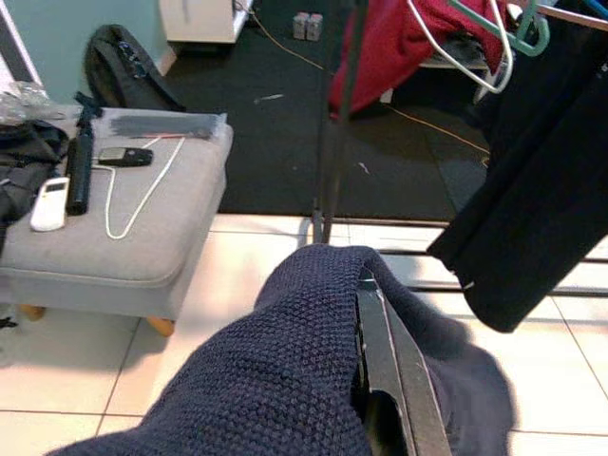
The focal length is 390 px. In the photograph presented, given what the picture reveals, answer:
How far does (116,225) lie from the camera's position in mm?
738

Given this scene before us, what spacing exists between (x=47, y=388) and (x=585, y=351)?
125.0 cm

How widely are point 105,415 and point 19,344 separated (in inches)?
11.86

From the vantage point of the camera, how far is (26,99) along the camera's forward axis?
763 mm

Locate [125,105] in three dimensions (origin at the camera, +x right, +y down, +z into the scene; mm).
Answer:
(-631, -424, 1358)

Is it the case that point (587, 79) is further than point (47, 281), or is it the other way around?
point (47, 281)

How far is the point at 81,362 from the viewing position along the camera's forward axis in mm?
913

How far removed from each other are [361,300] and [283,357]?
2.5cm

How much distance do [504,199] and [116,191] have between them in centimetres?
74.7

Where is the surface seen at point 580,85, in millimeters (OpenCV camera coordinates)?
(369, -190, 521)

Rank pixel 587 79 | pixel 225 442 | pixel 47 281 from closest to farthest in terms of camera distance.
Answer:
pixel 225 442
pixel 587 79
pixel 47 281

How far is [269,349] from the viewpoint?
7.2cm

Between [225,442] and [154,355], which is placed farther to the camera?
[154,355]

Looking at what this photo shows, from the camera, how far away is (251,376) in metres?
0.07

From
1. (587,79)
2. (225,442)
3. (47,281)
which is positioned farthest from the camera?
(47,281)

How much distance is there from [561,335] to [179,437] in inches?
44.14

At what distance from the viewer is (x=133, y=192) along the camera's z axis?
0.81 meters

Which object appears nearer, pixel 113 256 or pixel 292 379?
pixel 292 379

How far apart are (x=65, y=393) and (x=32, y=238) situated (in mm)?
384

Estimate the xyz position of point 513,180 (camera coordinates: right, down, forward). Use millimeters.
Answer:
(348, -78, 652)

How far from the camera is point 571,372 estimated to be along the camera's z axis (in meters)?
0.89

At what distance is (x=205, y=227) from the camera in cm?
92.5

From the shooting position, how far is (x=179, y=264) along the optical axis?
74.7 centimetres
